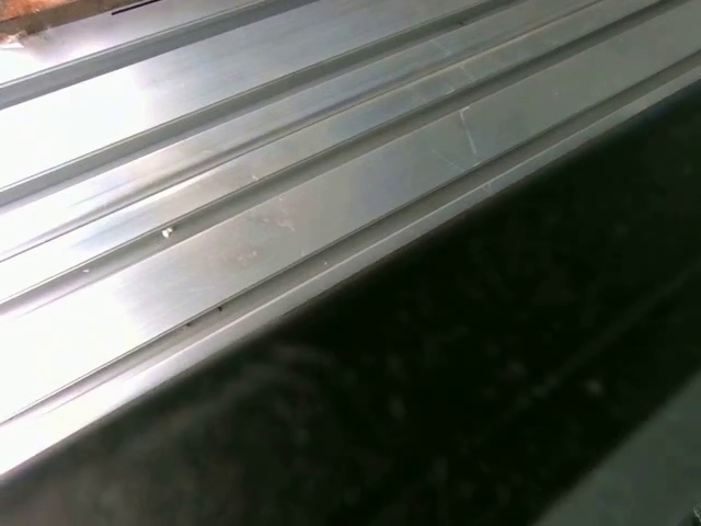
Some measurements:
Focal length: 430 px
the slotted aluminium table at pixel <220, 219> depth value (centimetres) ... 19
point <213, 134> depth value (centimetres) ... 19
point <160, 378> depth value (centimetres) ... 17
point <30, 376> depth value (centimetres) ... 16
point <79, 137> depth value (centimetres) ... 18
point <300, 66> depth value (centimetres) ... 21
